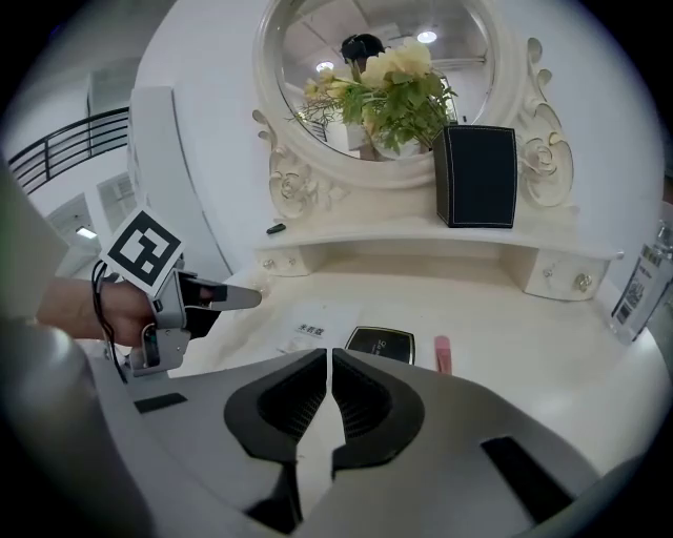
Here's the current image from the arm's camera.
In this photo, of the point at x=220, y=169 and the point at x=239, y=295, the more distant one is the point at x=220, y=169.
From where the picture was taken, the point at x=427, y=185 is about 23 centimeters away.
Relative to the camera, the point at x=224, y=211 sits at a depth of 61 centimeters.
